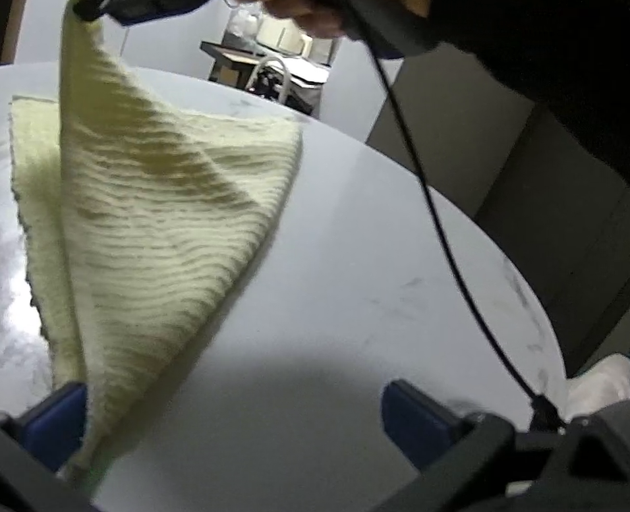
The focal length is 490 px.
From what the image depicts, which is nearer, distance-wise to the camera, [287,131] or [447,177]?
[287,131]

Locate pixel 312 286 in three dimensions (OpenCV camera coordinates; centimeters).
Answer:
(-0.2, 1.7, 27.5)

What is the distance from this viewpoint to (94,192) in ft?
0.781

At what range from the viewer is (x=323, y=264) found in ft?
0.994

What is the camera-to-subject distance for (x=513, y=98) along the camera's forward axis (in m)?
1.701

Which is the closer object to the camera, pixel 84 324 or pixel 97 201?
pixel 84 324

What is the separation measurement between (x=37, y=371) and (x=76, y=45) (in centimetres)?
21.8

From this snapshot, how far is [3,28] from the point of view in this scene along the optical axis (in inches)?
73.01

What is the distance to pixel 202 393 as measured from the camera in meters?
0.178

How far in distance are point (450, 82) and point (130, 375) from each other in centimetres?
147.6

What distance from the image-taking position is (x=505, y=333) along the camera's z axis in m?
0.337

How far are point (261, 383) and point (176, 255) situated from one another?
0.079 metres

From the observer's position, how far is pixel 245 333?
8.55 inches

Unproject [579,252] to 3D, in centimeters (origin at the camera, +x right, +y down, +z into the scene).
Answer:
(105.9, -2.1, 173.4)

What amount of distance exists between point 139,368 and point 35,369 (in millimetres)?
39

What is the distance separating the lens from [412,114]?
1411 mm

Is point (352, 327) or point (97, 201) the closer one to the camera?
point (97, 201)

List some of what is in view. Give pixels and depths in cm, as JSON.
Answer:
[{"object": "towel", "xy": [149, 230], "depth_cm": 24.0}]
